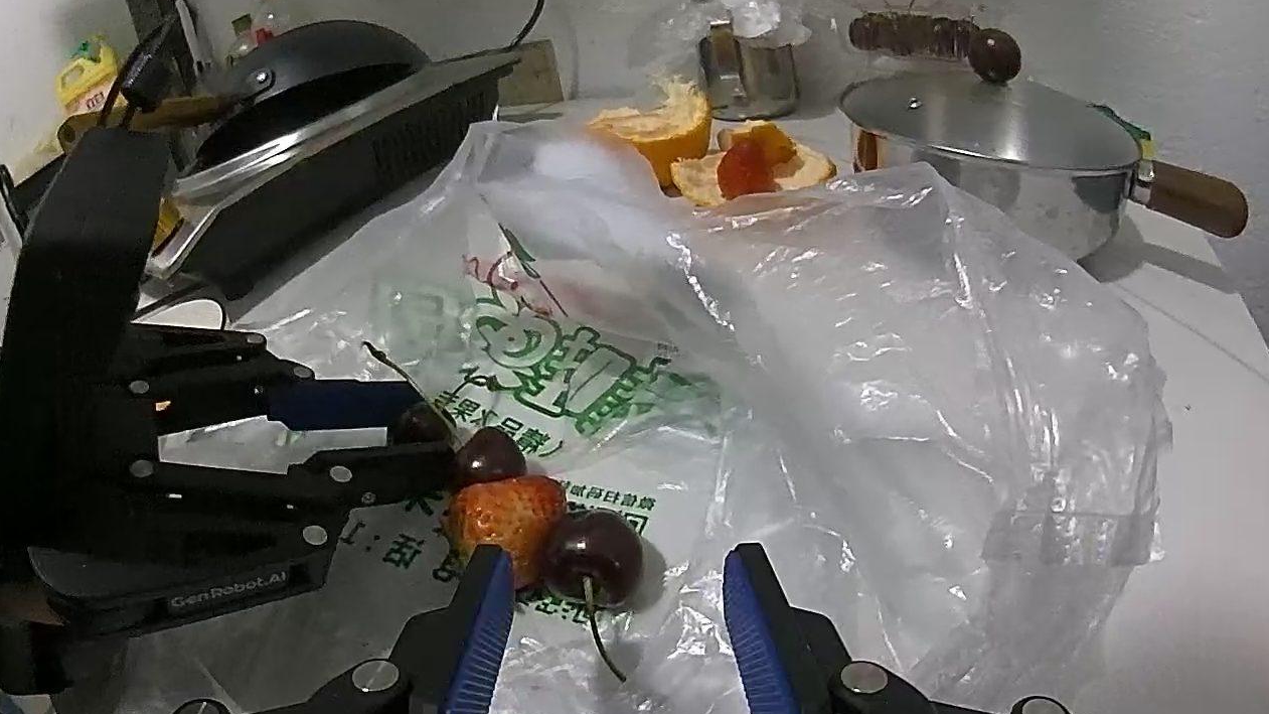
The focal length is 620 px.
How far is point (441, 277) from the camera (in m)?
0.254
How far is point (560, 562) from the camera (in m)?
0.162
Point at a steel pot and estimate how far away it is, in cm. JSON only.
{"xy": [1065, 193], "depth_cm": 20.7}
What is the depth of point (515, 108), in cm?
66.6
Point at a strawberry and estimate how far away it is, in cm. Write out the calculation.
Pixel: (511, 512)
Opposite edges: (452, 500), (546, 537)
Size in the image = √((546 - 452)² + (537 - 500)²) = 101 px
Real size ≈ 2.9 cm
Depth = focal length × real size / size in the image = 620 × 2.9 / 101 = 17.8 cm
